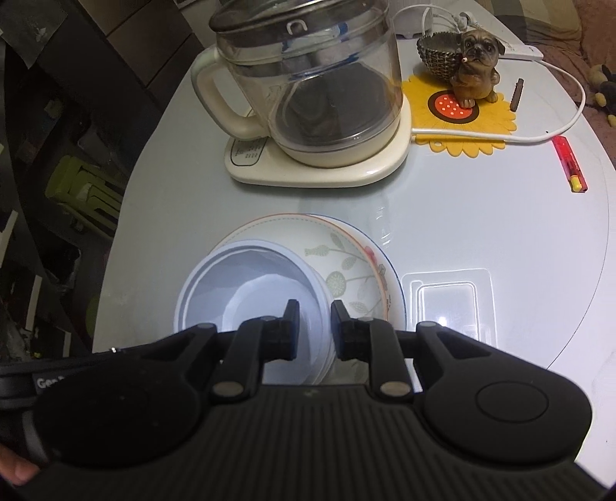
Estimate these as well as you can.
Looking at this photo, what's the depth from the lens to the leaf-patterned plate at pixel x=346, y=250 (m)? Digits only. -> 0.235
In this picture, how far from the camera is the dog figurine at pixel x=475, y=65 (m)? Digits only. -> 0.256
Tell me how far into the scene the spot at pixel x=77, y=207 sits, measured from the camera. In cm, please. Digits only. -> 116.0
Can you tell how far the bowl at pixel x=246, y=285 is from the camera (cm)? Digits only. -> 18.8
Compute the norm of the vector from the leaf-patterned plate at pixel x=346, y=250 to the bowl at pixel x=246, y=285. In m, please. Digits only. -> 0.089
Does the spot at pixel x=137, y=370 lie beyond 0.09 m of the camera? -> No
